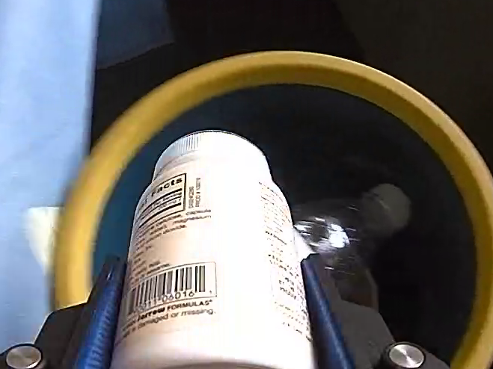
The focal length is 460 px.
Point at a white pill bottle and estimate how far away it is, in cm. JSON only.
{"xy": [212, 355], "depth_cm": 7.9}
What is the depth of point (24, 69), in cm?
24.9
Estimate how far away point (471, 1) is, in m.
0.488
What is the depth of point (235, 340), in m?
0.081
